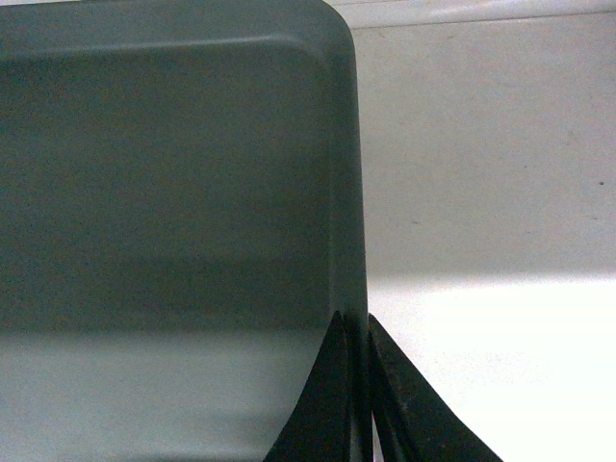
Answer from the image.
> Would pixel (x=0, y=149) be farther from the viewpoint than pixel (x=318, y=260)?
yes
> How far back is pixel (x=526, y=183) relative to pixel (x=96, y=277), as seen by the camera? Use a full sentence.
Relative to the camera, pixel (x=526, y=183) is deeper than pixel (x=96, y=277) by 4.3 inches.
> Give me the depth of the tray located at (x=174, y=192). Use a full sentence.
The camera sees the tray located at (x=174, y=192) at a depth of 5.1 inches.
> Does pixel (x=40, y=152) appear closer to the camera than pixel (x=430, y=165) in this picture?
yes
